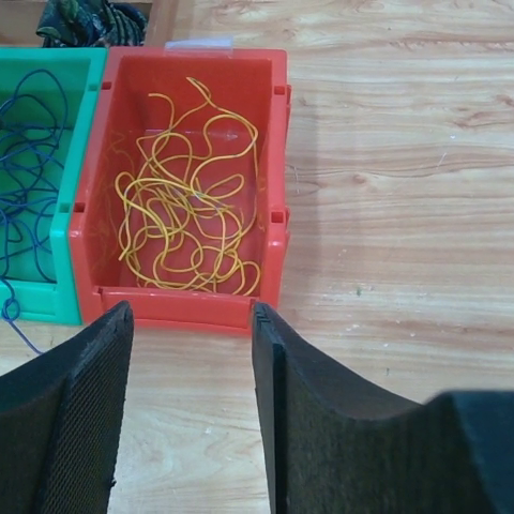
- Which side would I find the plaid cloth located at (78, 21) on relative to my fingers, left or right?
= left
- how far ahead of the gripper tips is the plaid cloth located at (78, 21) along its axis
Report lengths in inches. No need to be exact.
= 11
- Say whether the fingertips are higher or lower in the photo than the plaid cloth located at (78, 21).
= lower
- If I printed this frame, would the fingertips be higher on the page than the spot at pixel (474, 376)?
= yes
